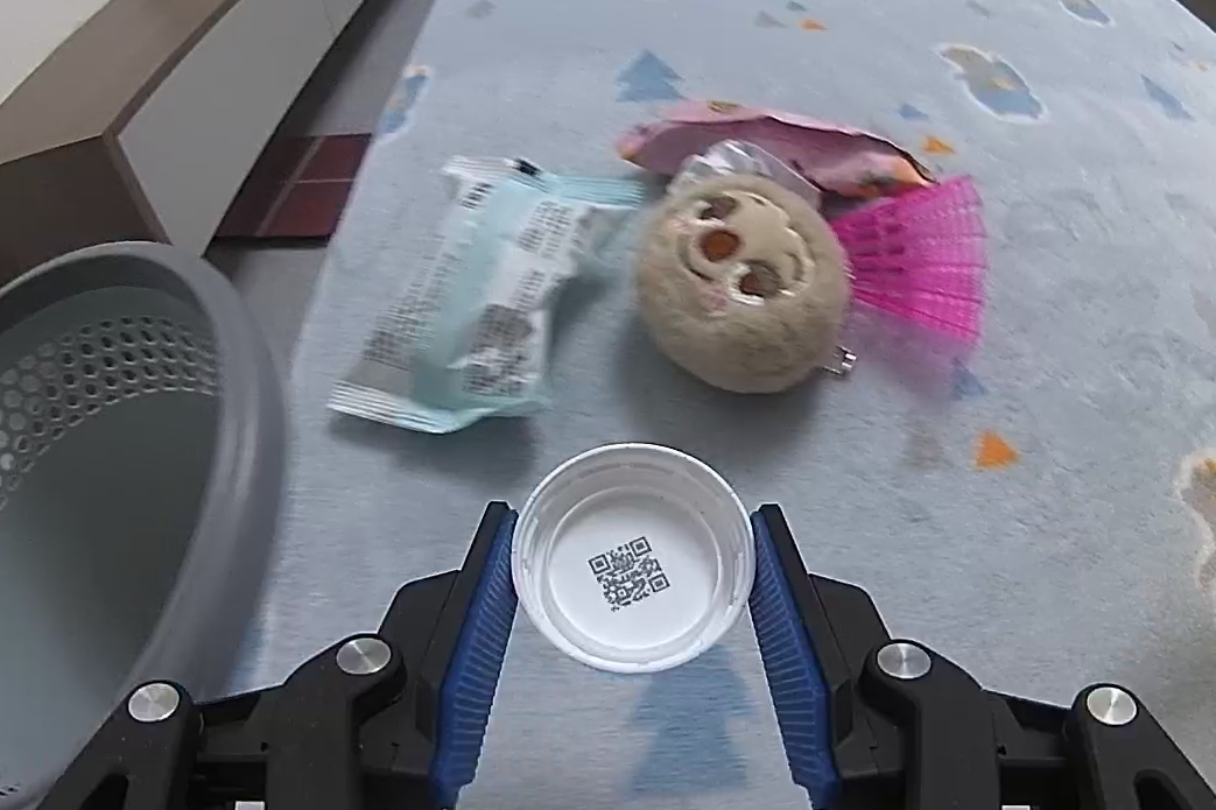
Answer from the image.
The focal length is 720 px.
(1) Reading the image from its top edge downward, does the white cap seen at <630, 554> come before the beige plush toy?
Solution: no
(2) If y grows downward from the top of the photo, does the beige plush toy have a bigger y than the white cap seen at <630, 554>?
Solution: no
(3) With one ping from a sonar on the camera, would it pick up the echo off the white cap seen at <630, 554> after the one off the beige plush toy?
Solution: no
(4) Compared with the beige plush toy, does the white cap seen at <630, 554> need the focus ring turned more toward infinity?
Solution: no
